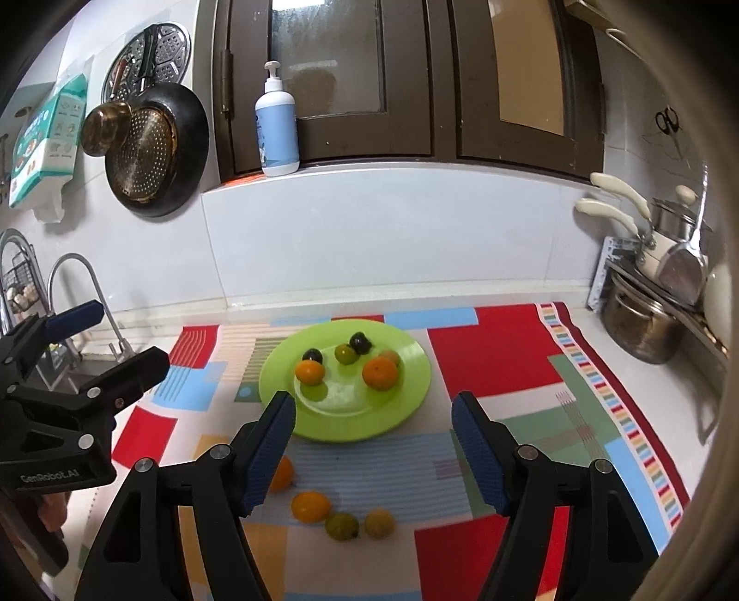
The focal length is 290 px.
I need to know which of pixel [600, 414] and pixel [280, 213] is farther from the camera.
Pixel [280, 213].
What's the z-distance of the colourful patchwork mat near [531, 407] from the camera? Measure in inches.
11.9 in.
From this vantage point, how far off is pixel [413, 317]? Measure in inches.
18.1 in.
